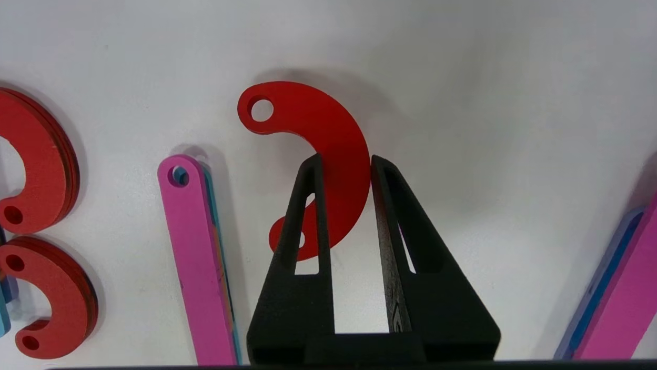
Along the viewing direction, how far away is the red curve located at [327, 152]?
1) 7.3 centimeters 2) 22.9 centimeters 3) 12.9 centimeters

3)

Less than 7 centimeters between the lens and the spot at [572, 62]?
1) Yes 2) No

2)

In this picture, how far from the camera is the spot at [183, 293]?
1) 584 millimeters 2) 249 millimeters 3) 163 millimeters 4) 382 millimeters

3)

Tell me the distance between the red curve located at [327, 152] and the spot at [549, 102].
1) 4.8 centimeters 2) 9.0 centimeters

2)

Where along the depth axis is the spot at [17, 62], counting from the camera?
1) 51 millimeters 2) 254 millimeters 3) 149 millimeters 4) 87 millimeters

3)

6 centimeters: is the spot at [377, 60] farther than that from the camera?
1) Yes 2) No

1)

